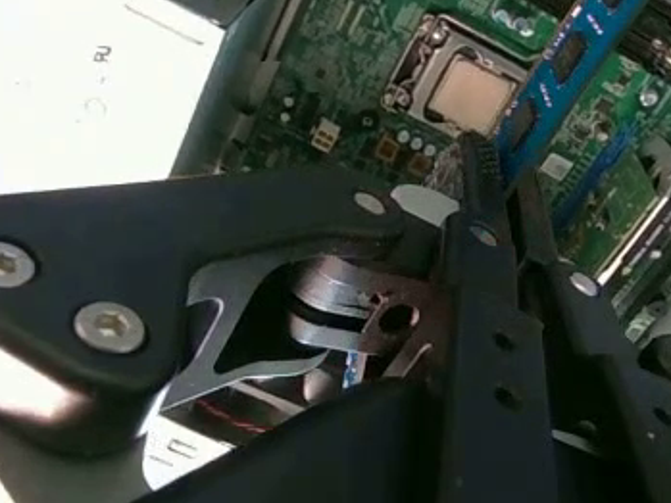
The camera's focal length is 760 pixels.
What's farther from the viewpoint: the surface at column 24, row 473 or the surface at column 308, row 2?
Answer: surface at column 308, row 2
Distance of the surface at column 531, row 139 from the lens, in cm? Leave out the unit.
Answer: 16
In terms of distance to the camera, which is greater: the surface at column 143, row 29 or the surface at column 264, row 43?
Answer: surface at column 264, row 43
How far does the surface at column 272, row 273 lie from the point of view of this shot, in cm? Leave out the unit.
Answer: 11
